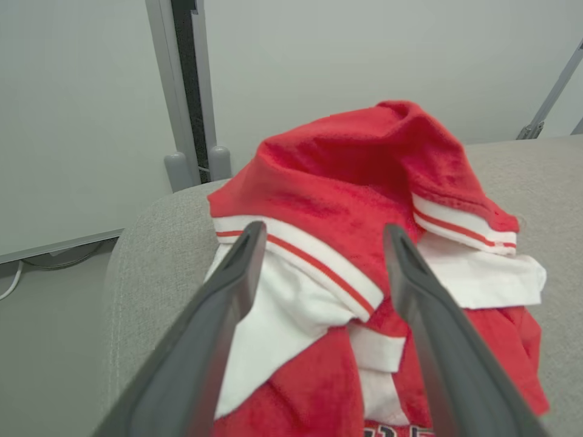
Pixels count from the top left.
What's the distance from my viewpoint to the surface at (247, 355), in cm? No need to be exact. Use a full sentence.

In camera coordinates, the surface at (247, 355) has a depth of 14 centimeters.

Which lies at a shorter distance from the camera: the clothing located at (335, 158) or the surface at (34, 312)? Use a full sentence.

In the depth comparison of the clothing located at (335, 158) and the surface at (34, 312), the closer one is the clothing located at (335, 158).

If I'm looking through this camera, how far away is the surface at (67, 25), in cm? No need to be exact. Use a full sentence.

Measured from the camera, the surface at (67, 25) is 40 centimeters away.

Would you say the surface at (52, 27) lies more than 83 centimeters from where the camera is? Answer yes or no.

no

